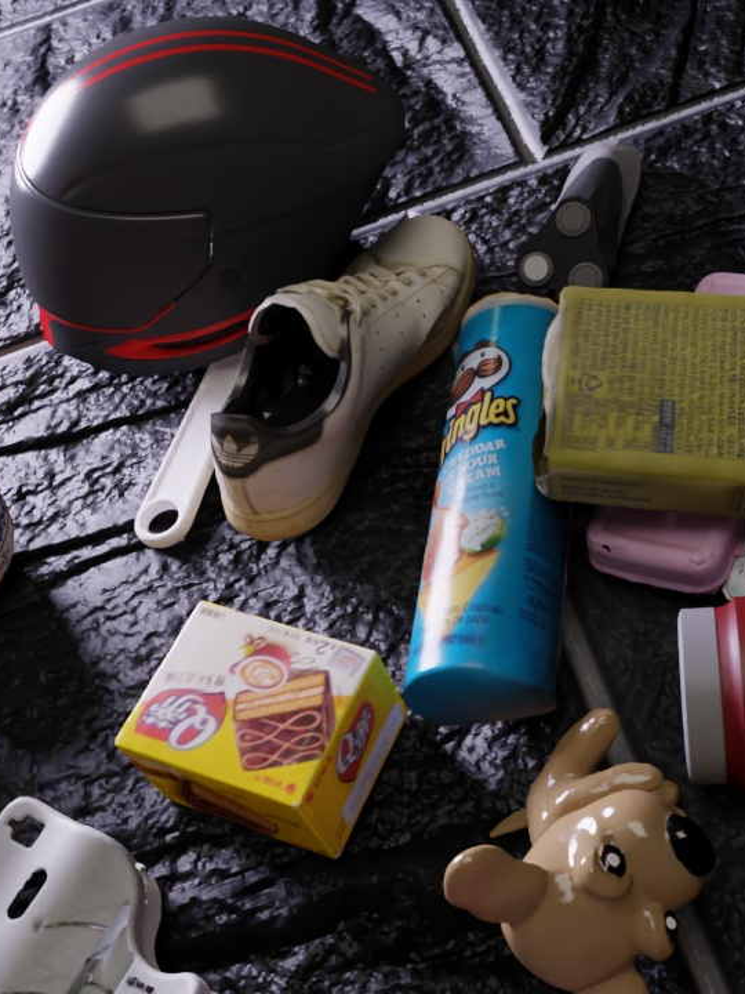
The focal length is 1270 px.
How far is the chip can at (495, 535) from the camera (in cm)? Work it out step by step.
Edge pixels: (509, 293), (476, 724)
Real size across the line of sight ≈ 22.0 cm
Apparent size = √((509 − 476)² + (724 − 293)²) = 432 px
Depth = focal length × real size ÷ apparent size = 1270 × 22.0 ÷ 432 = 64.7 cm
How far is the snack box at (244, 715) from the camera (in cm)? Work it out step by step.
Edge pixels: (148, 682), (383, 767)
Real size across the line of sight ≈ 11.9 cm
Apparent size = √((383 − 148)² + (767 − 682)²) = 250 px
Depth = focal length × real size ÷ apparent size = 1270 × 11.9 ÷ 250 = 60.5 cm
